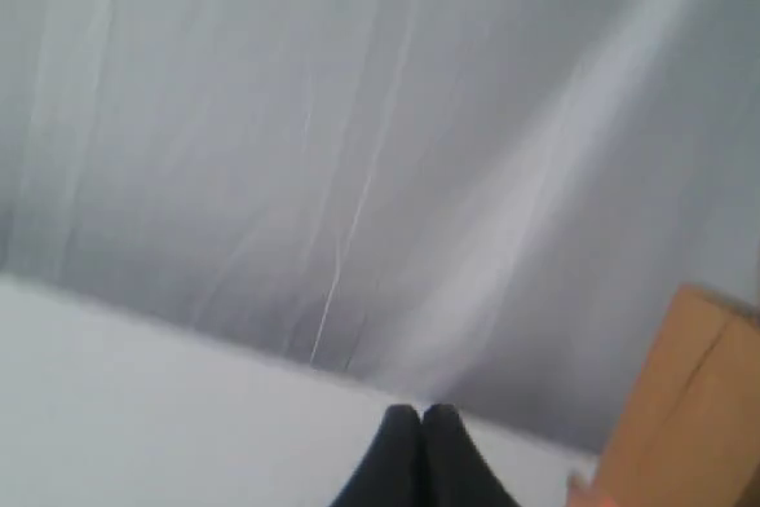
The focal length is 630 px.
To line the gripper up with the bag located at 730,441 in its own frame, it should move 17.5 centimetres right and 13.6 centimetres down.
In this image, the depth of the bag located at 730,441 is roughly 35.7 centimetres.
